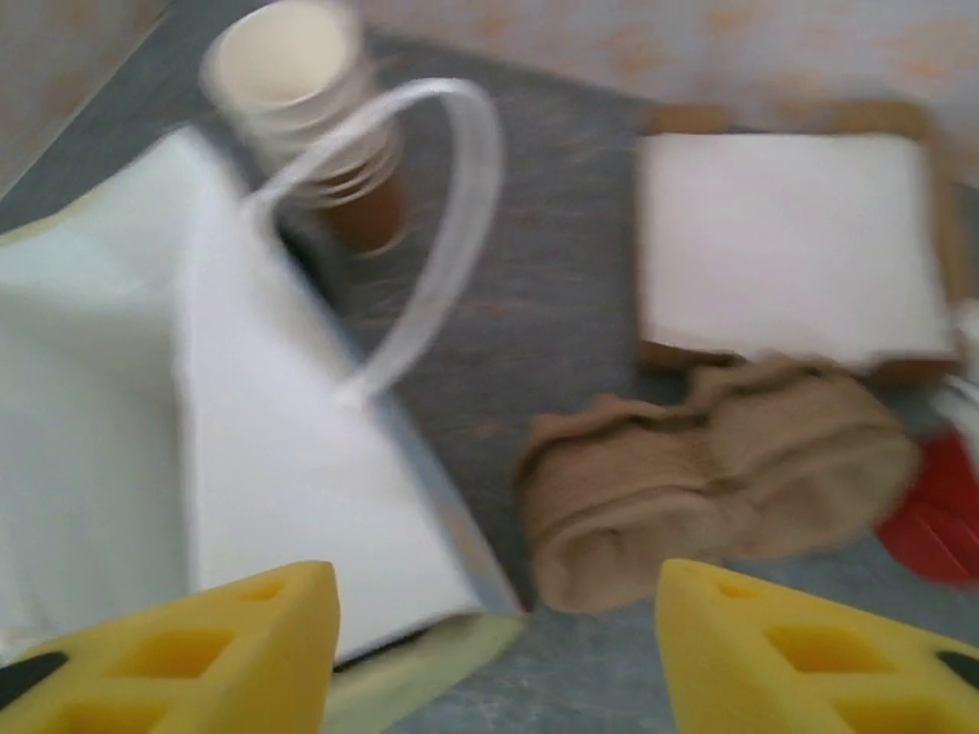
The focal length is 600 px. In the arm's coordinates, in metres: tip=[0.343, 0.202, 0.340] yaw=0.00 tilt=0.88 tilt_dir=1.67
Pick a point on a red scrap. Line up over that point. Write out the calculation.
Red scrap: at (936, 513)
Spot straight below the gripper: (556, 618)
Error right in the image ≈ 0.206 m
Error up in the image ≈ 0.050 m
Image right, in the arm's axes = (cos(yaw), sin(yaw)) = (cos(0.00), sin(0.00)) = (1.000, 0.000)
Image up, in the arm's axes = (-sin(yaw), cos(yaw)) = (0.000, 1.000)
Move = error right × image right + error up × image up = 0.206 × (1.000, 0.000) + 0.050 × (0.000, 1.000) = (0.206, 0.050) m
Goal = tip + move = (0.343, 0.202) + (0.206, 0.050) = (0.549, 0.252) m
Distance to move = √(0.206² + 0.050²) = 0.212 m
Lined up to begin with (within 0.02 m)? 0.212 ≥ 0.02, so no
